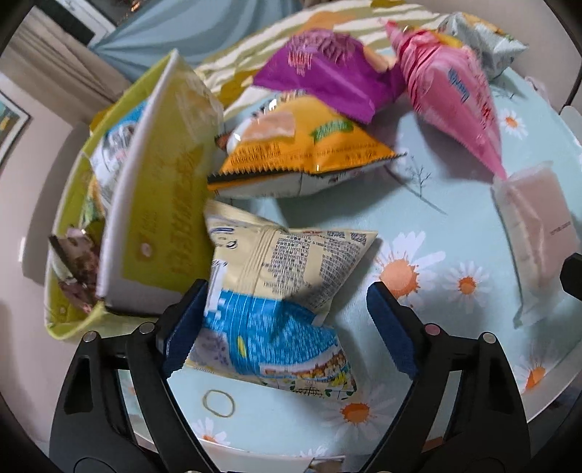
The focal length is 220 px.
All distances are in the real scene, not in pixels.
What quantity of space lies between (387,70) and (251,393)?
281mm

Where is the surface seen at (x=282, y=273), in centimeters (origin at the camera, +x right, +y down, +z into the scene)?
(-0.3, 2.2, 9.9)

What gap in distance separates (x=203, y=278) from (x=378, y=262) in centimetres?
11.4

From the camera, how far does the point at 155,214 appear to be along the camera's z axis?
0.104 meters

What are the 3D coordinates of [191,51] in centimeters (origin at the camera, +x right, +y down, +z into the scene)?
(-62.1, -109.3, 100.5)

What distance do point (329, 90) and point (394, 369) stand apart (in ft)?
0.610

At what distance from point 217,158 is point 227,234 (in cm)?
11.5

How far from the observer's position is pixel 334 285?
4.43 inches

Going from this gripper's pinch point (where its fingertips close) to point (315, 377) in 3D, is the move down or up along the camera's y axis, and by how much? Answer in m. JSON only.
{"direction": "down", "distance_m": 0.037}

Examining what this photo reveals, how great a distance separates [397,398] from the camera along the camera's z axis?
10.1cm

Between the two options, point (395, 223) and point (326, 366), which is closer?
point (326, 366)

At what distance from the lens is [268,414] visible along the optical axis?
5.10 inches

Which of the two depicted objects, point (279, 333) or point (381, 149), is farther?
point (381, 149)

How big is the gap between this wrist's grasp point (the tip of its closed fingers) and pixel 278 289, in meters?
0.037

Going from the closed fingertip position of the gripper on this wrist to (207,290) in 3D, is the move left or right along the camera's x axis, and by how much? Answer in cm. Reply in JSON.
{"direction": "left", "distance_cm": 3.8}

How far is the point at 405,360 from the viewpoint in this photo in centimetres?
6.3

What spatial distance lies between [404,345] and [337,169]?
99 millimetres

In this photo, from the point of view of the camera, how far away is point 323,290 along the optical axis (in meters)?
0.108

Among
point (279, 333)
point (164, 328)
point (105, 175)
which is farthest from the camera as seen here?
point (105, 175)

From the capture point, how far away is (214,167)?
191 mm

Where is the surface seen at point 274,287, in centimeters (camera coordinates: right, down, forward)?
(-0.6, 2.8, 9.4)

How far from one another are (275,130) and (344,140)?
0.042 metres

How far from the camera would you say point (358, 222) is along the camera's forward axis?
0.519ft

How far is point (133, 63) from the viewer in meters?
0.889

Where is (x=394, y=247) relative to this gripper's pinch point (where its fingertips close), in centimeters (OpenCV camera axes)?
(7.2, -1.8, 1.1)

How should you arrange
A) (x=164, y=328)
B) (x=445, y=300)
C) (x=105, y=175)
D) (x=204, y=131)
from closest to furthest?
1. (x=164, y=328)
2. (x=445, y=300)
3. (x=105, y=175)
4. (x=204, y=131)
